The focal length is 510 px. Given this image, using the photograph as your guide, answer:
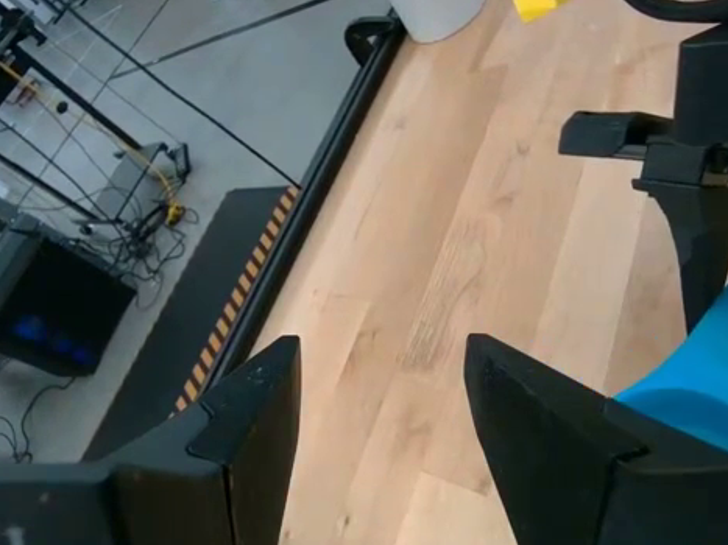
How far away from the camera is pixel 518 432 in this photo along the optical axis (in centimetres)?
8.3

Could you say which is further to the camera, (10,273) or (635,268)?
(10,273)

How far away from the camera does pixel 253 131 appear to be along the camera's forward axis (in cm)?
261.4

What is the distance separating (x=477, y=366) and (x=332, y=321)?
0.35 metres

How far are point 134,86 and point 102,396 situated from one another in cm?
292.9

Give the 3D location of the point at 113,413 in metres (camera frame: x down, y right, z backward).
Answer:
(0.567, -1.008, -1.961)

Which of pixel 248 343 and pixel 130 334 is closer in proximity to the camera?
pixel 248 343

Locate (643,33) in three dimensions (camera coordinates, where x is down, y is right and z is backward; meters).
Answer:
(-0.198, 0.230, -0.429)

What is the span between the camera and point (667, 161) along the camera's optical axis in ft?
0.71

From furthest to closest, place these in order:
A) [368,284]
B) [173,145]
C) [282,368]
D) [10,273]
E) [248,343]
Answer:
[173,145] → [10,273] → [248,343] → [368,284] → [282,368]

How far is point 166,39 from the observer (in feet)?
14.27

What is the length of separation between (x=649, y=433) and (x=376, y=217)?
0.43 metres

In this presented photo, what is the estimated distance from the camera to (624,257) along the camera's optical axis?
33.8cm

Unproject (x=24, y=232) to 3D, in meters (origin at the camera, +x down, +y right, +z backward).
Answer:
(-0.171, -1.466, -2.086)

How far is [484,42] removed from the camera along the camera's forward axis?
0.54 m

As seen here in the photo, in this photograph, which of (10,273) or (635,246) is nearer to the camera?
(635,246)

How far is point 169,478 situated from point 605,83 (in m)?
0.47

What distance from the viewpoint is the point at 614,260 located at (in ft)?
1.11

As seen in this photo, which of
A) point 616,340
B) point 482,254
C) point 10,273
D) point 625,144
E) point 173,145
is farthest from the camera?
point 173,145

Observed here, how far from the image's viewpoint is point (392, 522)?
1.067ft

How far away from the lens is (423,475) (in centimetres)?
33.1

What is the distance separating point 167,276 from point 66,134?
1.30m

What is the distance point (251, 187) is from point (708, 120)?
7.273ft
